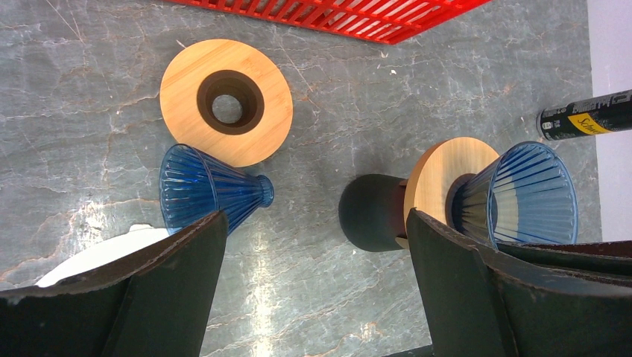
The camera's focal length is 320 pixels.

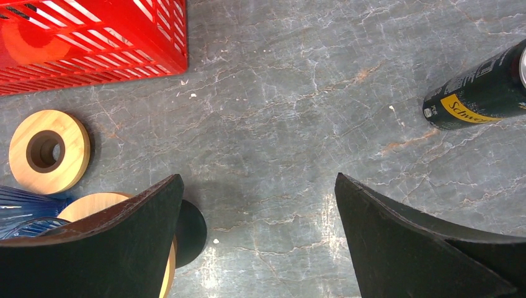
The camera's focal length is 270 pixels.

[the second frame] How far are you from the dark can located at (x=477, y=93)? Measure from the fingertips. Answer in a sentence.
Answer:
The distance from the fingertips to the dark can located at (x=477, y=93) is 8.7 inches.
